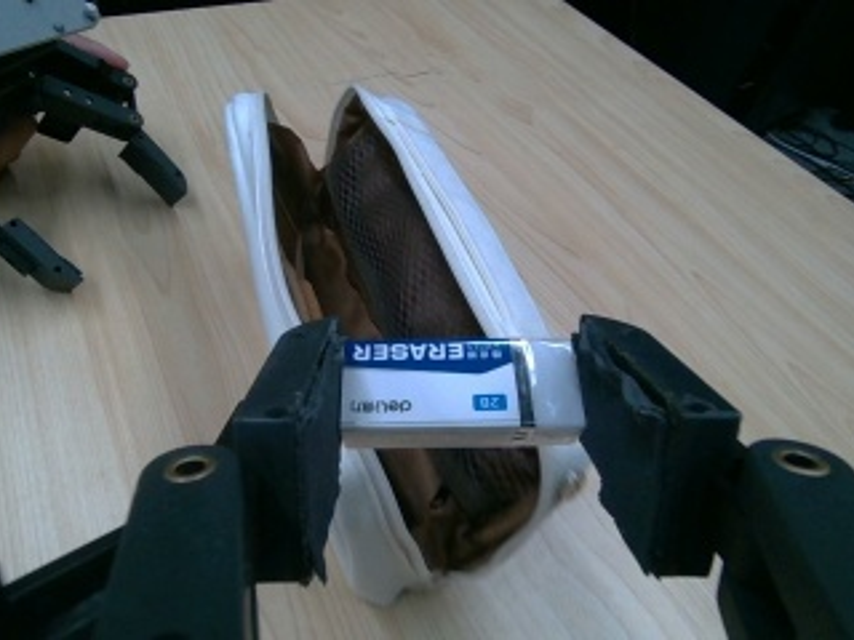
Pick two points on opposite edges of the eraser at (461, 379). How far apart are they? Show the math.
Physical span ≈ 1.7 cm
Edges: (461, 338), (463, 445)
Span in pixels = √((463 − 461)² + (445 − 338)²) = 107 px
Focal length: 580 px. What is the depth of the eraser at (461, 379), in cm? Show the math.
Depth = focal length × physical span / span in pixels = 580 × 1.7 / 107 = 9.2 cm
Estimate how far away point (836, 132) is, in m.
2.081
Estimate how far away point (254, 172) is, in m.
0.217
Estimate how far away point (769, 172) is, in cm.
45.2
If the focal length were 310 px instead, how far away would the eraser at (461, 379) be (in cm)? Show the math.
Depth = focal length × physical span / span in pixels = 310 × 1.7 / 107 = 4.9 cm
